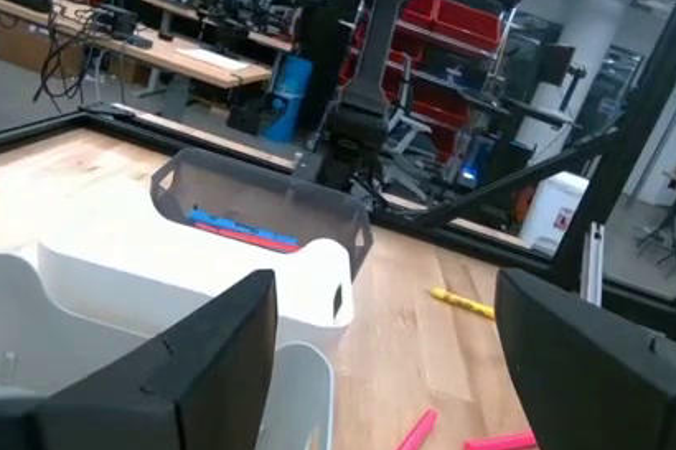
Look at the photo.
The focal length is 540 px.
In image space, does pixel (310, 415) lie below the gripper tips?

Yes.

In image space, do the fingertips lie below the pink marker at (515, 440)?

No.

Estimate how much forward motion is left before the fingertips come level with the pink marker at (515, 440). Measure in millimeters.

The pink marker at (515, 440): 218 mm.

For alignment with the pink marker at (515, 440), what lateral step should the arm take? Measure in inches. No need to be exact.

Looks like 5 in right.

